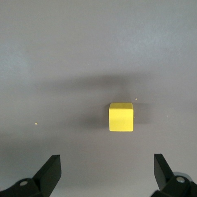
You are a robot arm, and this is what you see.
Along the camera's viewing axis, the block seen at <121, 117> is 32 cm out.
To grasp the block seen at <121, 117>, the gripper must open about 5 cm.
